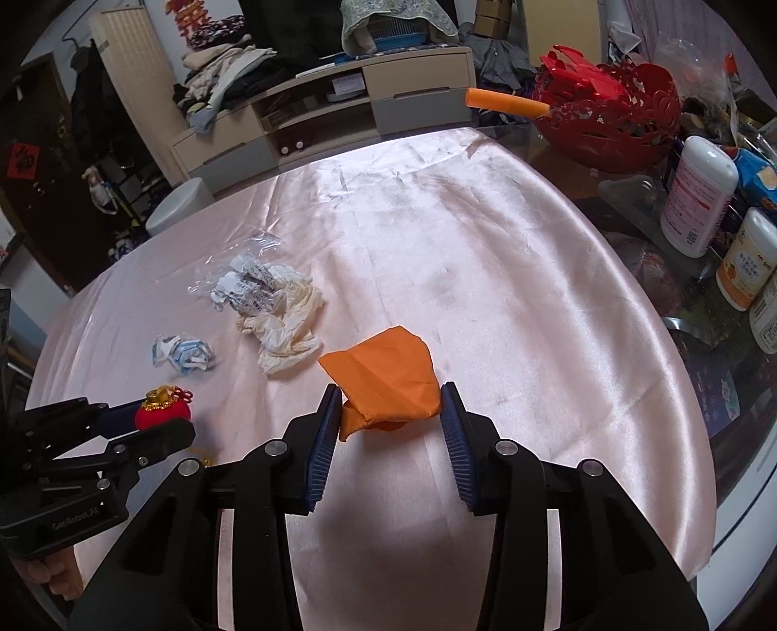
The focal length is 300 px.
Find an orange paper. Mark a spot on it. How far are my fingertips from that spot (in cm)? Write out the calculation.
Where the fingertips would meet: at (390, 400), depth ≈ 12.9 cm
Orange paper: at (387, 380), depth ≈ 11.1 cm
Ahead = object depth - fingertip depth = 11.1 - 12.9 = -1.8 cm
Right of the fingertips ≈ -0.1 cm
Down from the fingertips ≈ -1.3 cm
Distance = √(ahead² + right² + down²) = √((-1.8)² + (-0.1)² + (-1.3)²) = 2.2 cm
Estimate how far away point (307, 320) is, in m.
0.186
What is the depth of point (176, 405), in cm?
13.5
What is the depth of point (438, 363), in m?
0.160
